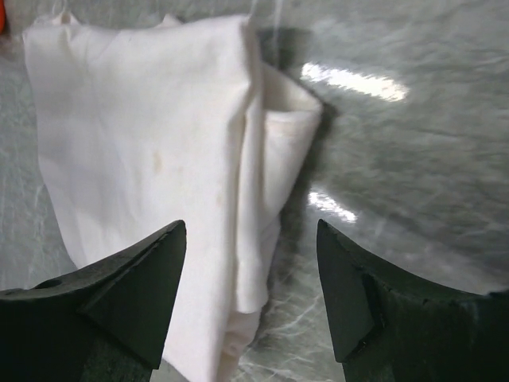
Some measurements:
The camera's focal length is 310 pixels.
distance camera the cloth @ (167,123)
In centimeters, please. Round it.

roughly 20 centimetres

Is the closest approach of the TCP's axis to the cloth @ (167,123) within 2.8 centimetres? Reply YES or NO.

NO

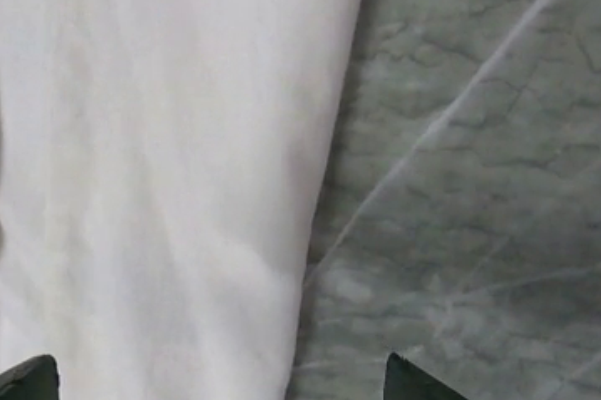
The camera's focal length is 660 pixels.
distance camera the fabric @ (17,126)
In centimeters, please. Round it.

roughly 21 centimetres

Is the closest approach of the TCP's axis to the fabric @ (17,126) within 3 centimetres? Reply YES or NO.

NO

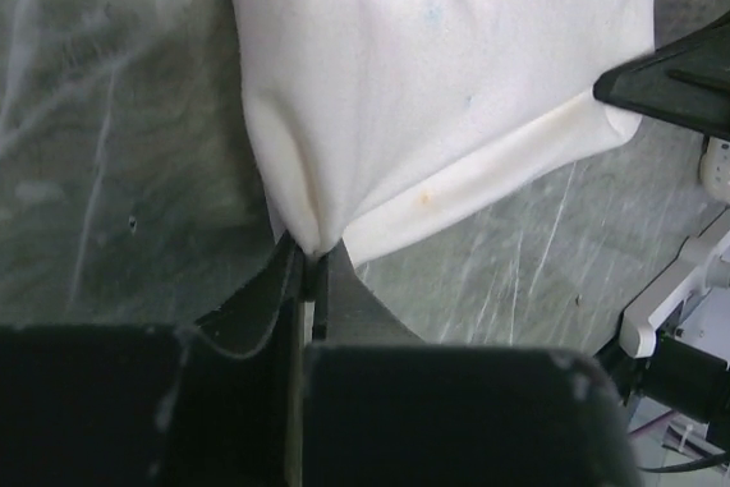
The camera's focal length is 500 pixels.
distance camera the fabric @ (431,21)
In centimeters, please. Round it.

roughly 15 centimetres

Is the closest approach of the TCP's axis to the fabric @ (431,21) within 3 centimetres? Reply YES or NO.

NO

